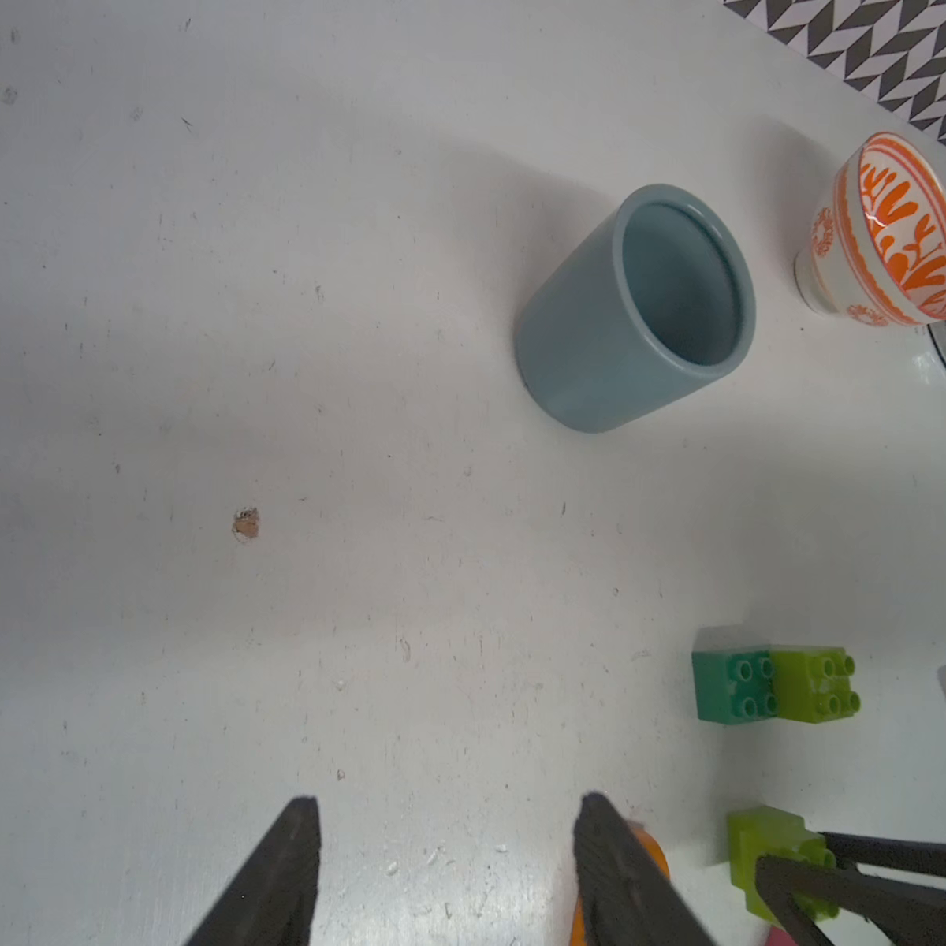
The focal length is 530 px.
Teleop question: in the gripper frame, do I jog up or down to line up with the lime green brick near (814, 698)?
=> down
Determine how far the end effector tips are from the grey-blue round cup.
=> approx. 17.2 cm
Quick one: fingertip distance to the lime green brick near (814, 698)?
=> approx. 25.0 cm
